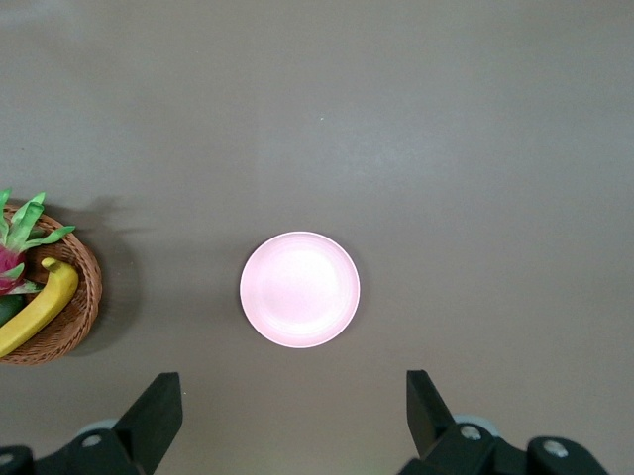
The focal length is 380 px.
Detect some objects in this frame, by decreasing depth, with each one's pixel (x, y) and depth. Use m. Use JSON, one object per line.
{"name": "pink plate", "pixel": [298, 289], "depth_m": 0.647}
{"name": "brown wicker basket", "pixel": [67, 330], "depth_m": 0.618}
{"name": "yellow banana", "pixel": [61, 284], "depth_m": 0.584}
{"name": "pink dragon fruit", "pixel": [18, 235], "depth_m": 0.537}

